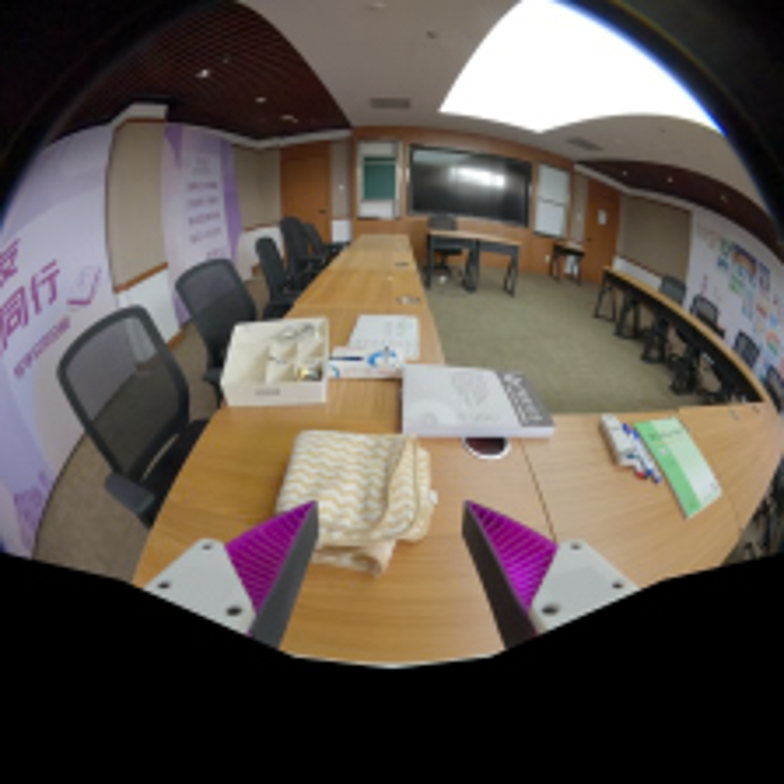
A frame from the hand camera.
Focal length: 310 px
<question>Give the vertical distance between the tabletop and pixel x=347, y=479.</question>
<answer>62mm.</answer>
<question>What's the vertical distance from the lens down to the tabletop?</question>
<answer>363mm.</answer>
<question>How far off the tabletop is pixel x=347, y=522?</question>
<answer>55mm.</answer>
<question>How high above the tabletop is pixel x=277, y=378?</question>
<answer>46mm.</answer>
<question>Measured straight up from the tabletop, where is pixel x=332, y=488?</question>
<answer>64mm.</answer>
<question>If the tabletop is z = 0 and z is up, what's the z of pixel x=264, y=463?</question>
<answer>0mm.</answer>
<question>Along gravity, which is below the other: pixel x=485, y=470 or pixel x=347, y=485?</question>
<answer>Pixel x=485, y=470.</answer>
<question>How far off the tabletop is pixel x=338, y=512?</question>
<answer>57mm.</answer>
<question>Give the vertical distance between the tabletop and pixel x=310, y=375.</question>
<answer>49mm.</answer>
